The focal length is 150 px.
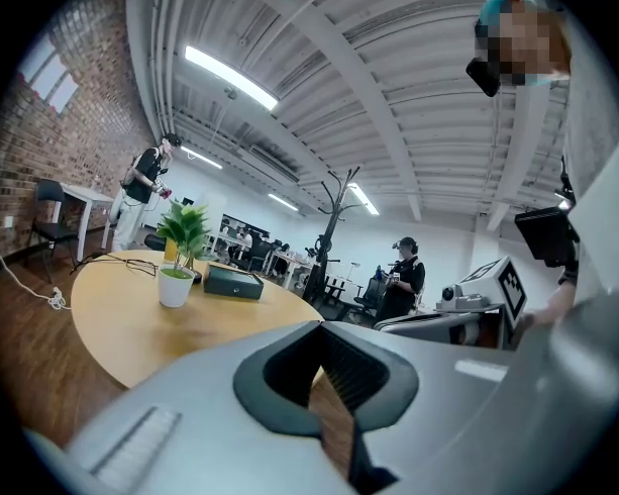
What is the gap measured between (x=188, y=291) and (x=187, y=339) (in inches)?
6.21

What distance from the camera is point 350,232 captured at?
4355 mm

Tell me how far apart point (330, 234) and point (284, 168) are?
300.4cm

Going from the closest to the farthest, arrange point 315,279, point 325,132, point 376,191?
1. point 315,279
2. point 325,132
3. point 376,191

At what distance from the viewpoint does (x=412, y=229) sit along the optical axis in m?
3.310

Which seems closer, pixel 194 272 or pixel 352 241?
pixel 194 272

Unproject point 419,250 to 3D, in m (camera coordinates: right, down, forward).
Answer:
(2.586, 0.060, 3.116)

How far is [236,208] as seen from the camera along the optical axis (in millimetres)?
4848

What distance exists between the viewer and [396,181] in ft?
8.765

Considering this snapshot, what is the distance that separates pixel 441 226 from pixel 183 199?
7181 millimetres

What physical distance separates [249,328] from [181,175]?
18.421 feet

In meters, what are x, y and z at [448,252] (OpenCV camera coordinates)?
(3.098, 0.103, 2.674)

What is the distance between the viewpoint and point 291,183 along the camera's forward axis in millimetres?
3845

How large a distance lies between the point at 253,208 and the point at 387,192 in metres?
4.239

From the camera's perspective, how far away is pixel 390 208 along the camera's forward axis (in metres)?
3.769

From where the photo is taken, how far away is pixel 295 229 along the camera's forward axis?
5257 millimetres

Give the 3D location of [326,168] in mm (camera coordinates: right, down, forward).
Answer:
(362, -1717, 3067)

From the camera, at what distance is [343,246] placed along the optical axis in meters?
4.380

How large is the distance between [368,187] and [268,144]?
2488 millimetres

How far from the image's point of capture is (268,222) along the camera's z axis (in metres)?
5.384

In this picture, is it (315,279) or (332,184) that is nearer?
(315,279)

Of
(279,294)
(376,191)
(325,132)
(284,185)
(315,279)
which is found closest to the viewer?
(279,294)

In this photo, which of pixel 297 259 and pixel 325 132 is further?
pixel 297 259
